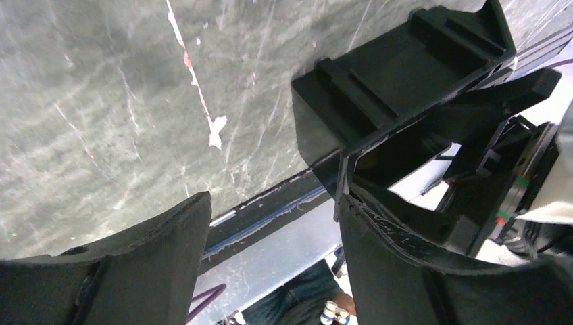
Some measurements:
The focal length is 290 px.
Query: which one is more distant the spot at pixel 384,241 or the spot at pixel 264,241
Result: spot at pixel 264,241
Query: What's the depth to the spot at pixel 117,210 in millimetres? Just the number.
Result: 217
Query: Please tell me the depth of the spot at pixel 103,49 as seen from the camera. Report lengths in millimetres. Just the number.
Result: 131
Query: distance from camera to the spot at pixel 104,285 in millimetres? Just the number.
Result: 62
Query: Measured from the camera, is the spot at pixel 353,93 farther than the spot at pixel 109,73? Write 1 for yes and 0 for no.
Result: 1
